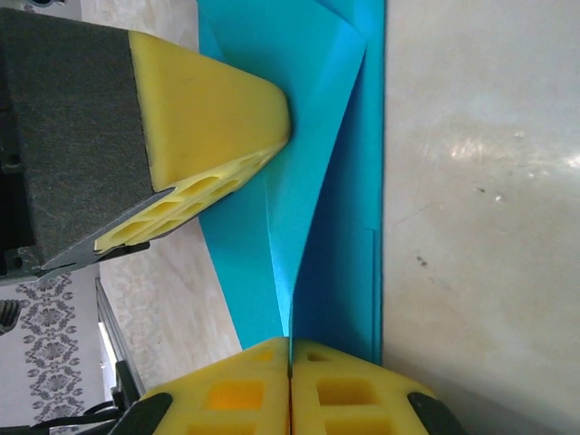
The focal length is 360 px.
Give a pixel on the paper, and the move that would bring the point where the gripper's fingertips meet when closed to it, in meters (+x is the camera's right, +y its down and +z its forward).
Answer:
[340,227], offset (0.011, -0.034, -0.007)

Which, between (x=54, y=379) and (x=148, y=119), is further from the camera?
(x=54, y=379)

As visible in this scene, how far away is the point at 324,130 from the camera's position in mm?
85

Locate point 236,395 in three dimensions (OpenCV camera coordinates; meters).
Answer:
(-0.011, 0.035, 0.071)

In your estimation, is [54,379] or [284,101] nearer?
[284,101]

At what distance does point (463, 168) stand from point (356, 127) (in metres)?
0.026

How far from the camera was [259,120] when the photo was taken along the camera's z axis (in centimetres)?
8.9

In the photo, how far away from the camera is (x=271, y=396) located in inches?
2.50

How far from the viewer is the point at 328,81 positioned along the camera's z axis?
83mm

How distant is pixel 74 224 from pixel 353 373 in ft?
0.226

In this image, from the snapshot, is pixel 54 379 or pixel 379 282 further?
pixel 54 379

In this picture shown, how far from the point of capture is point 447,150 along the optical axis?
63mm

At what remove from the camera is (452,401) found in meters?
0.067

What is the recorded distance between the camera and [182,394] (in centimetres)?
6.4

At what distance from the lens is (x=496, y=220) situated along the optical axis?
0.188 feet

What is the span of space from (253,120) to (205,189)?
23 millimetres

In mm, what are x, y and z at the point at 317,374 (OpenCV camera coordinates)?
(5, 31, 71)
